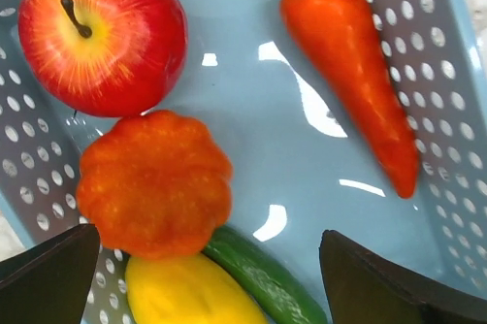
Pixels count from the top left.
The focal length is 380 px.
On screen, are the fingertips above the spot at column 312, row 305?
Yes.
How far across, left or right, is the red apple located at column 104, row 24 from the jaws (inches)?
Should be 1.7 inches to the left.
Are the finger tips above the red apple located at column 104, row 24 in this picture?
No.
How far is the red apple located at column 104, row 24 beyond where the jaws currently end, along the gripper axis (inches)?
About 2.9 inches, forward only.
